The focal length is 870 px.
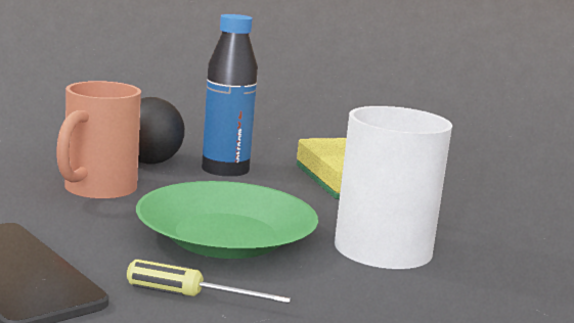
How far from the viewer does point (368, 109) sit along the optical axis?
707mm

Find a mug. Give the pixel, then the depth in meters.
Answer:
(392, 186), 0.654 meters

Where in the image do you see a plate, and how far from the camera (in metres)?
(226, 218), 0.732 metres

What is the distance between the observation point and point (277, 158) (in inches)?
36.17

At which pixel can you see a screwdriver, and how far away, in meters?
[180,280], 0.589 meters

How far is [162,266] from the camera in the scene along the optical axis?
595mm

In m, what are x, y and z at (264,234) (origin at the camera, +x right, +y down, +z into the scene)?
(-0.018, 0.060, 0.705)

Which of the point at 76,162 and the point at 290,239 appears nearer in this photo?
the point at 290,239

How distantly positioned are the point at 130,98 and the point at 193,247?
0.165 meters

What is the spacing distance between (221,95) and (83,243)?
22.5 centimetres

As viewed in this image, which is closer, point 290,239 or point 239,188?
point 290,239

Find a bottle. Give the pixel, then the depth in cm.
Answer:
(230,100), 82.6 cm

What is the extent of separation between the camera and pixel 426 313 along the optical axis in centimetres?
60.7

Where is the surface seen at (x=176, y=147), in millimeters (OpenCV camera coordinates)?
(-108, -14, 848)

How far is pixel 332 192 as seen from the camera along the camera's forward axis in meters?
0.819

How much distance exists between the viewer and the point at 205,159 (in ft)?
2.805

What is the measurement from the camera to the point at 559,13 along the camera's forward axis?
8.107 feet

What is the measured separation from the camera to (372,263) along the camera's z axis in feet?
2.214

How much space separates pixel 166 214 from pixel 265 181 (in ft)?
0.514

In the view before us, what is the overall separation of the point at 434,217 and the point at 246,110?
0.780ft
